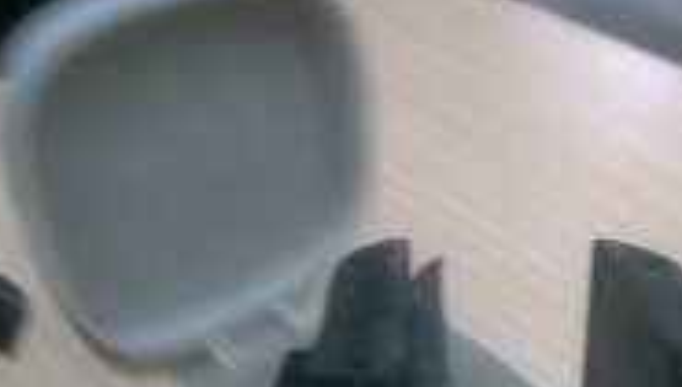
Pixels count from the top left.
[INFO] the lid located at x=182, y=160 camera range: 15.9 cm
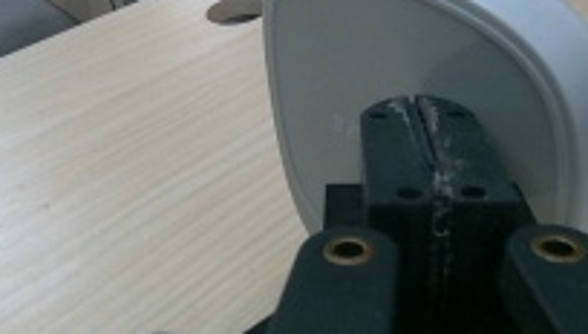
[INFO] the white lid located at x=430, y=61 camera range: 11.8 cm
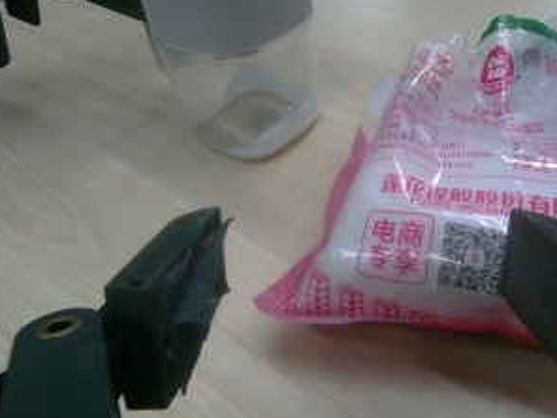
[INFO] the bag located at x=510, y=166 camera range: 14.5 cm
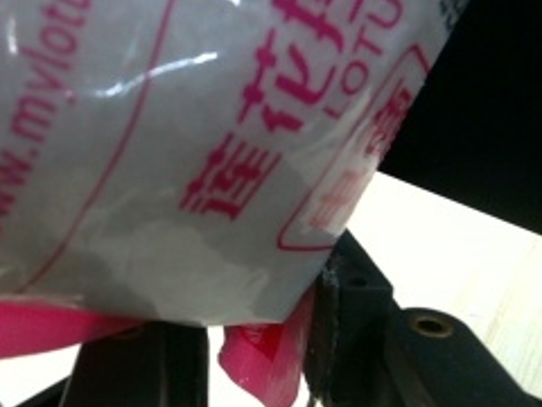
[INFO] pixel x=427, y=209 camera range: 30.4 cm
